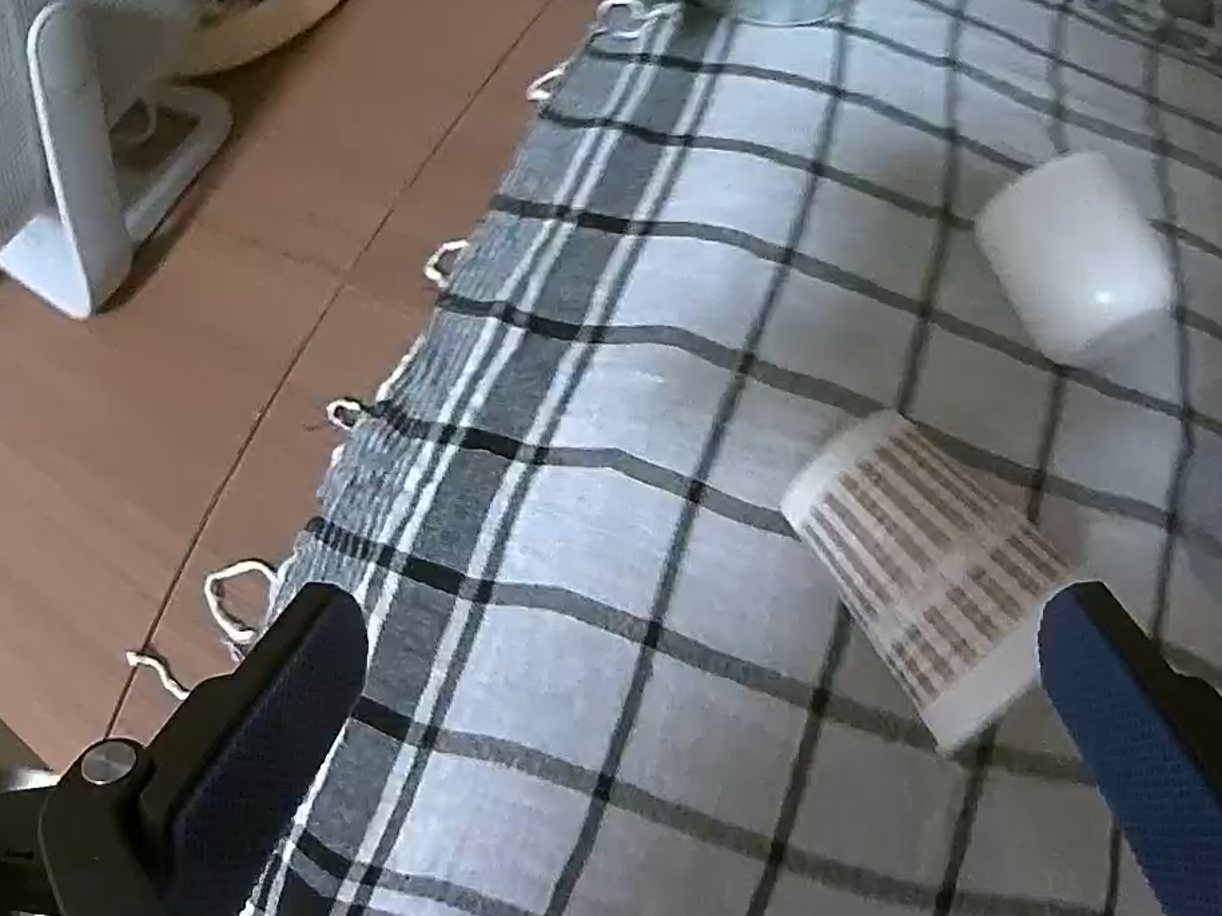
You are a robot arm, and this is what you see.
After mirroring the image top-to-bottom, is the checkered paper cup on the right or left side?
=> right
Which vertical edge of the picture, right or left, is nearest to the checkered paper cup?
=> right
